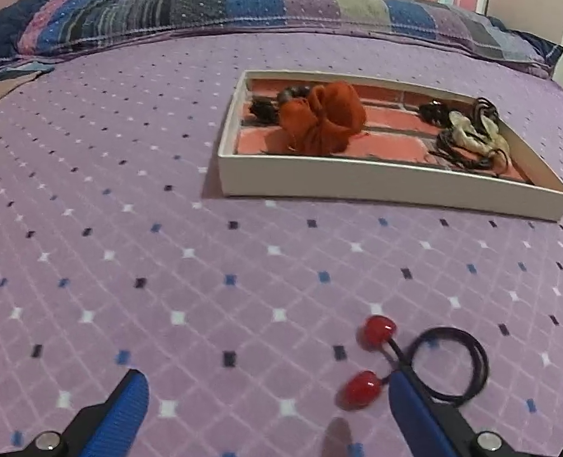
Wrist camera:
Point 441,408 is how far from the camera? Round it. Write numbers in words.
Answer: eight centimetres
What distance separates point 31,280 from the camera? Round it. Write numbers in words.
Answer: eighteen centimetres
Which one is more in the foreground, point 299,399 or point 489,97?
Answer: point 299,399
